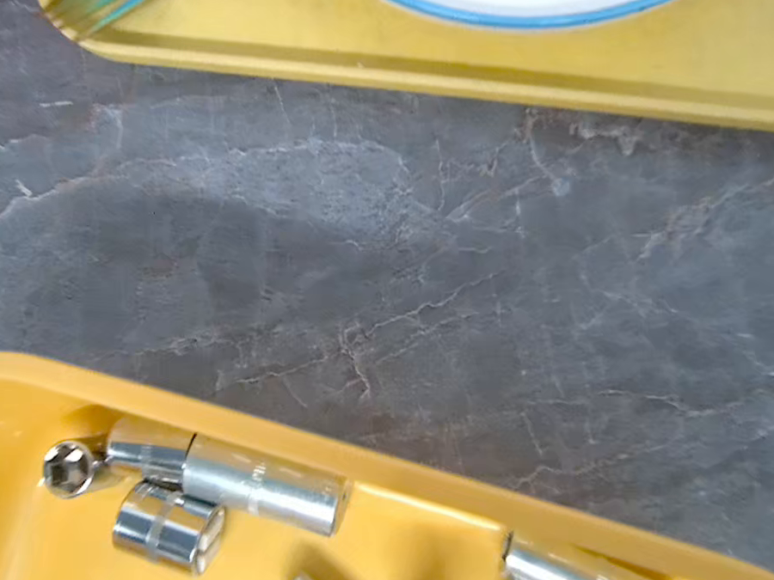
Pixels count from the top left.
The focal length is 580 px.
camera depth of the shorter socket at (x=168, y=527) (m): 0.164
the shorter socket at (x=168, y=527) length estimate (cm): 3.0
